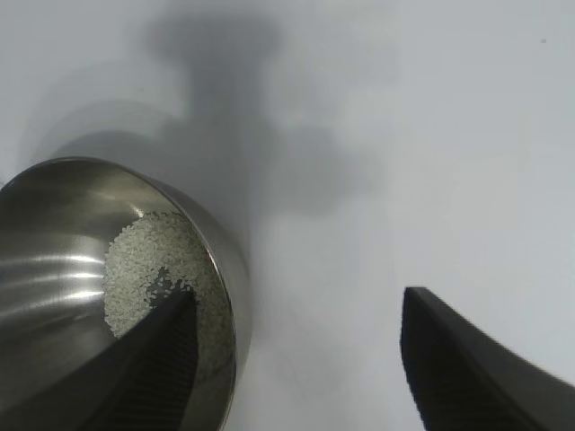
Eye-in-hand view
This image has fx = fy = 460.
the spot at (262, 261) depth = 32.1 cm
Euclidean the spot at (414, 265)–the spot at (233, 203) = 13.1 cm
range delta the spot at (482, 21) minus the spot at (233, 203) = -4.7 cm
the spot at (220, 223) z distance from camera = 32.4 cm
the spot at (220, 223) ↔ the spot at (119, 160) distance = 9.9 cm
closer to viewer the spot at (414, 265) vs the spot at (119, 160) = the spot at (414, 265)
